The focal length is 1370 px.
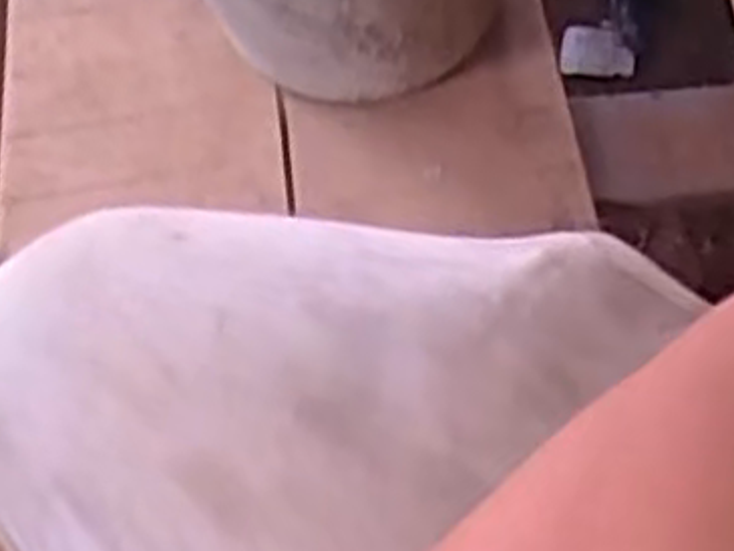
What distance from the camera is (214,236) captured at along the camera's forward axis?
1.529 ft

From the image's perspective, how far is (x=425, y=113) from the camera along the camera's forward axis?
3.011ft

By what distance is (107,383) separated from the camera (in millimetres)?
439

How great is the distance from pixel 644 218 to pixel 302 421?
1.736ft

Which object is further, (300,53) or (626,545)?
(300,53)

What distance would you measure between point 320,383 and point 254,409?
21 mm

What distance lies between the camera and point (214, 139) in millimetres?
949

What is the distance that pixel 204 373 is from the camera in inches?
16.96

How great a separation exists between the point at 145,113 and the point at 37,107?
75 mm

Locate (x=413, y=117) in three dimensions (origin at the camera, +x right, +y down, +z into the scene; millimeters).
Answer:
(31, -105, 915)

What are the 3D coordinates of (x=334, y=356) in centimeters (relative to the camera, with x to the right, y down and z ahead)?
(-0.9, 2.4, 42.4)

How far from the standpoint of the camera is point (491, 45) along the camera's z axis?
942 mm

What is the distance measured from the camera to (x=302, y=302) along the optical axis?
436 millimetres

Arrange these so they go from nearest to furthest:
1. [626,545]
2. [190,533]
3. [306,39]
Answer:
[626,545] < [190,533] < [306,39]

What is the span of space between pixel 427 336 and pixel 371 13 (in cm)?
44.0

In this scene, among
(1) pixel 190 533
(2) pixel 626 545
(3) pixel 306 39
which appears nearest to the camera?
(2) pixel 626 545

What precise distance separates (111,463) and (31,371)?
4.0 centimetres

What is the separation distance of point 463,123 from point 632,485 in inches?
24.43

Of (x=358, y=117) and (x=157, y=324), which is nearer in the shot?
(x=157, y=324)

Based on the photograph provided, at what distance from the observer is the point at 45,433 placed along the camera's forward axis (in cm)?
44.5

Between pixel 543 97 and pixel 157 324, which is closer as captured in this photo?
pixel 157 324

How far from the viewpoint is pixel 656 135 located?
0.901m

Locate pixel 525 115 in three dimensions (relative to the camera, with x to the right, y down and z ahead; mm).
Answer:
(107, -107, 916)
